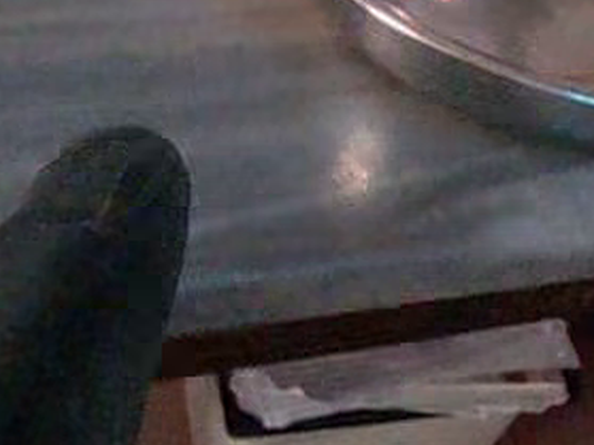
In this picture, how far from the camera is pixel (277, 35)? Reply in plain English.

Somewhere near 0.210 m.

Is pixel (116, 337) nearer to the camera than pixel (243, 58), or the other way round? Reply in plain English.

Pixel (116, 337) is the nearer one.

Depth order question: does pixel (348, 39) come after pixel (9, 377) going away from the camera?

Yes.

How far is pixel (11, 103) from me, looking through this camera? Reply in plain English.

Approximately 0.180 m.

